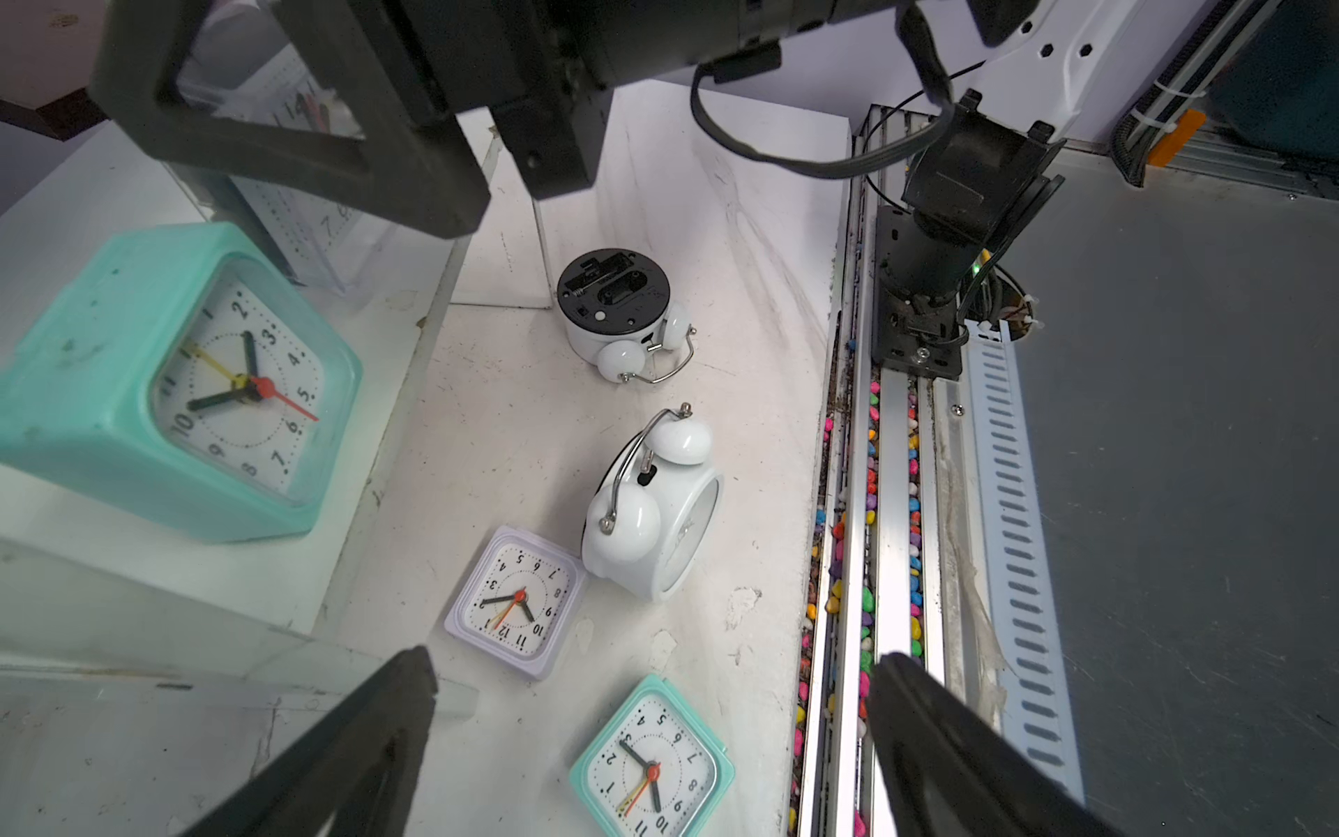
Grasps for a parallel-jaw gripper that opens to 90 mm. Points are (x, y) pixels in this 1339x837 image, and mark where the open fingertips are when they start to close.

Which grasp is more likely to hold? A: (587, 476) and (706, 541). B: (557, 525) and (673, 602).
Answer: A

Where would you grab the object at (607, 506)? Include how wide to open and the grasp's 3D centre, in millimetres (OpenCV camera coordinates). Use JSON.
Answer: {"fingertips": [[595, 467], [707, 533]], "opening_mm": 69, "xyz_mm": [-5, 43, 250]}

